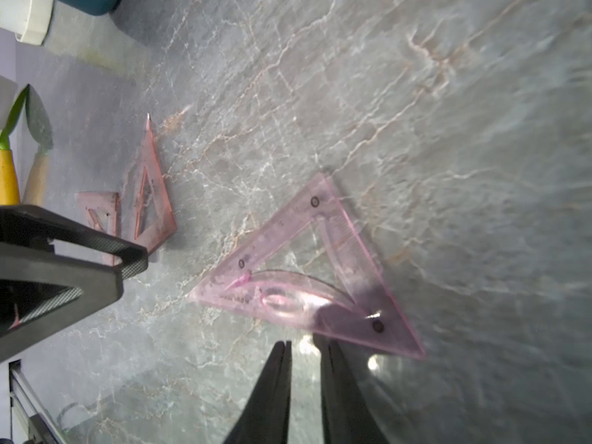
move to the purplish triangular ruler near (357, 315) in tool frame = 0.8in right; 0.6in up; 0.2in forward
